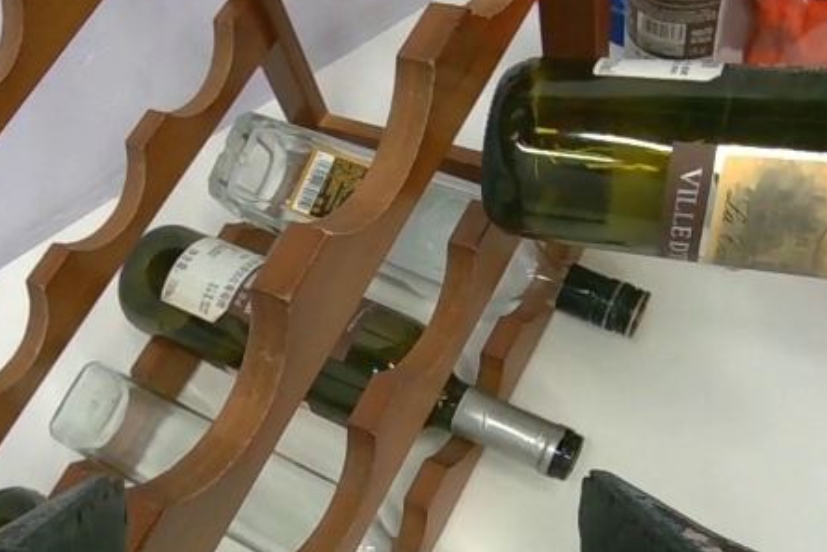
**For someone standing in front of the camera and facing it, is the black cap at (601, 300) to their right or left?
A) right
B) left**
B

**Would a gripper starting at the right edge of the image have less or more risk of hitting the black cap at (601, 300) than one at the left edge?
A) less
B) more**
B

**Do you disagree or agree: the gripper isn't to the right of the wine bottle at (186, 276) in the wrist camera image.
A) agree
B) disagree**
B

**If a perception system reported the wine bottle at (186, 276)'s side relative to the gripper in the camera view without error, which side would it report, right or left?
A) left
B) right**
A

